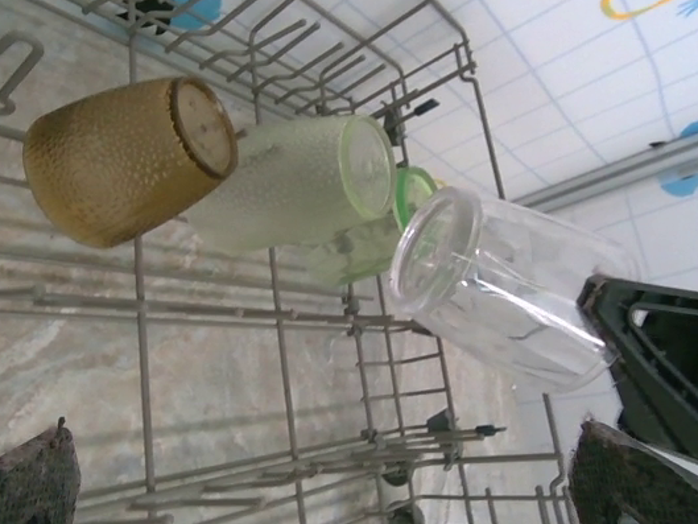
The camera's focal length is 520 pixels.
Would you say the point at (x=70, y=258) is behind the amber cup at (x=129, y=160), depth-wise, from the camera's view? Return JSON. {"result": true}
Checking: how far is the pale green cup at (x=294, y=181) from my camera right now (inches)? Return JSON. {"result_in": 11}
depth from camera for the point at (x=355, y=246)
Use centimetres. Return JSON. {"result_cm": 37}
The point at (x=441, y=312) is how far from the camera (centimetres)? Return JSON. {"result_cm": 20}
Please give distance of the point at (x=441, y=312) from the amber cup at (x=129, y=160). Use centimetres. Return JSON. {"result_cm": 15}
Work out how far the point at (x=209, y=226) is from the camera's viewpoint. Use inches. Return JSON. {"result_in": 12}
